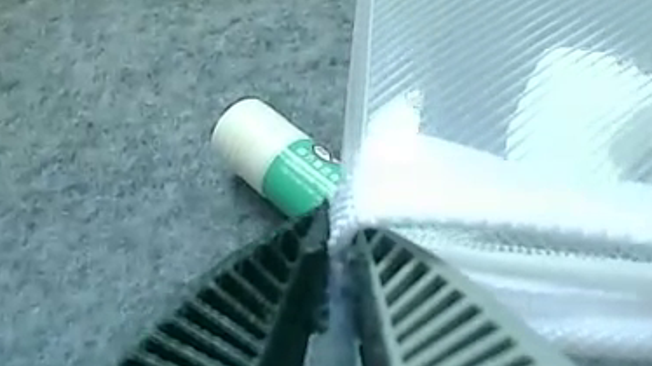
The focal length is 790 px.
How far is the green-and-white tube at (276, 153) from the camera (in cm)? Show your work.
Actual size ≈ 1.9 cm
Endpoints: (252, 185), (297, 129)
Size in pixels = √((297 − 252)² + (185 − 129)²) = 72 px
Distance from the camera = focal length × actual size ÷ size in pixels = 790 × 1.9 ÷ 72 = 20.8 cm
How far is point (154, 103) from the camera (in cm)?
24.2
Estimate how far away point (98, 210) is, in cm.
22.7
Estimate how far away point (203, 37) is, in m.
0.252
